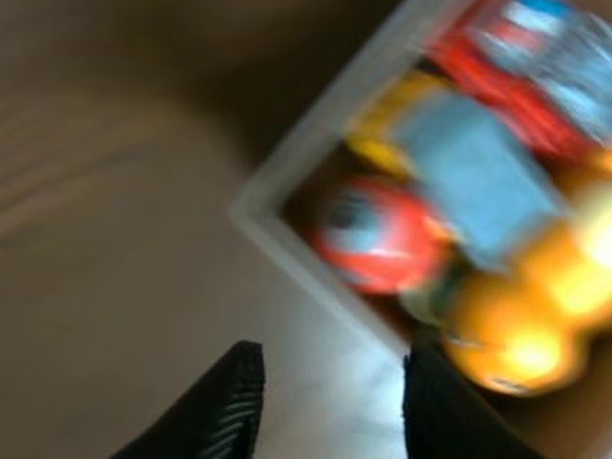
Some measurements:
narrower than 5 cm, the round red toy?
Nope
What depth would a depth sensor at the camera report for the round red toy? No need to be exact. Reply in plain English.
I'd estimate 22 cm.
